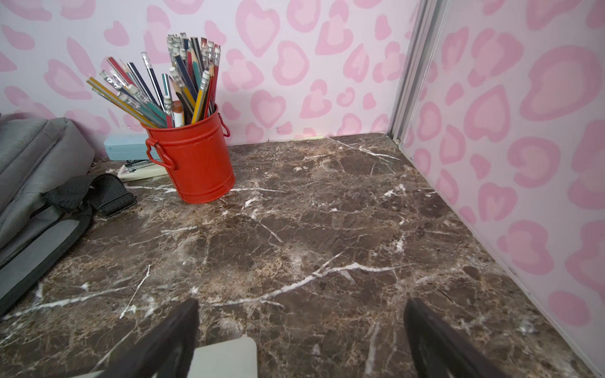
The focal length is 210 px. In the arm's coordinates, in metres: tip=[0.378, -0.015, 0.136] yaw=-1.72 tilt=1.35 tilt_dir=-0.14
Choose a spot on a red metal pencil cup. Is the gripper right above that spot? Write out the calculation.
Red metal pencil cup: pixel (192, 146)
Going straight down, the gripper lands: below the image
Error right in the image: about -0.142 m
Error up in the image: about 0.202 m
Image right, in the arm's axes = (cos(yaw), sin(yaw)) = (cos(-1.72), sin(-1.72)) = (-0.149, -0.989)
Image up, in the arm's axes = (-sin(yaw), cos(yaw)) = (0.989, -0.149)
Move = error right * image right + error up * image up = -0.142 * (-0.149, -0.989) + 0.202 * (0.989, -0.149) = (0.221, 0.110) m
Goal = tip + move = (0.378, -0.015) + (0.221, 0.110) = (0.599, 0.095) m
Length of the move = sqrt(0.221^2 + 0.110^2) = 0.247 m
Lined up (within 0.02 m)? 0.247 >= 0.02, so no
